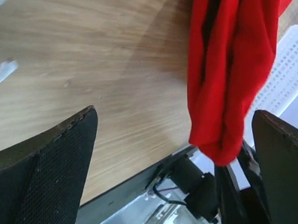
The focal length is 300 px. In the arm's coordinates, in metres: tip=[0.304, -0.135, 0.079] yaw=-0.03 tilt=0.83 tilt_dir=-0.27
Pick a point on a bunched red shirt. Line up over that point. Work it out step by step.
Bunched red shirt: at (242, 27)
Where the gripper would land: (92, 36)
Offset right in the image ≈ 0.083 m
Offset up in the image ≈ -0.024 m (measured in the arm's xy plane; from this camera angle, the point appears above the landing spot)
Image right, in the arm's axes = (cos(yaw), sin(yaw)) = (cos(-0.03), sin(-0.03)) = (1.000, -0.030)
Image up, in the arm's axes = (-sin(yaw), cos(yaw)) = (0.030, 1.000)
Move = offset right × image right + offset up × image up = 0.083 × (1.000, -0.030) + (-0.024) × (0.030, 1.000) = (0.082, -0.026) m
New position = tip + move = (0.304, -0.135) + (0.082, -0.026) = (0.386, -0.161) m
Length of the move = √(0.082² + (-0.026)²) = 0.086 m
Already lined up (within 0.02 m)? 0.086 ≥ 0.02, so no
